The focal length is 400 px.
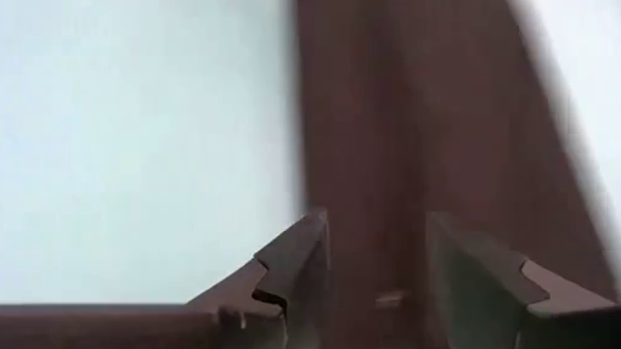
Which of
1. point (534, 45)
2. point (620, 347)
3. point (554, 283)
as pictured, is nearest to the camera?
point (620, 347)

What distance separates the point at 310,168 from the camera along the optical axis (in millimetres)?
215

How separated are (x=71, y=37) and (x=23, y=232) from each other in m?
0.11

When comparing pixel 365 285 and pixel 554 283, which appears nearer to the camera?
pixel 554 283

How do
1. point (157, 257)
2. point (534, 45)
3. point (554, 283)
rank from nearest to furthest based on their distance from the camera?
1. point (554, 283)
2. point (157, 257)
3. point (534, 45)

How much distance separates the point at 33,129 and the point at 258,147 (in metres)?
0.11

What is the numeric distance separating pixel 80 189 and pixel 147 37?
0.316 feet

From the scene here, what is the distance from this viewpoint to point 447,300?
0.09 m

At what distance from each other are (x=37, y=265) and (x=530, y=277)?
0.20 metres

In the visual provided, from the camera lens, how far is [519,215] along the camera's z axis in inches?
8.57

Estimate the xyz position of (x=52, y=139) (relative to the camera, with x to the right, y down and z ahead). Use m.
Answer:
(-0.131, -0.018, 0.206)

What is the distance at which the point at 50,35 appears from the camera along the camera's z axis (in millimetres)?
226

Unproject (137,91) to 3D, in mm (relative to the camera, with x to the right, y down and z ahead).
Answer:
(-95, -46, 221)

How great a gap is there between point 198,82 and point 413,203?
0.460 ft

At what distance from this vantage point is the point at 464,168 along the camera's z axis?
225 mm

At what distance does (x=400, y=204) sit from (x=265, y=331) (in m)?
0.17

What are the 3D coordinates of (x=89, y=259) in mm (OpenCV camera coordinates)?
(-102, 39, 188)

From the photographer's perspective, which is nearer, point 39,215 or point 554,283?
point 554,283

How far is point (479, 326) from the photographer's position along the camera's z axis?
2.87 inches

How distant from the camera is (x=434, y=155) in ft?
0.74

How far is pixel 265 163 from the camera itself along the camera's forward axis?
21.4 cm

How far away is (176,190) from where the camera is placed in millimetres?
204
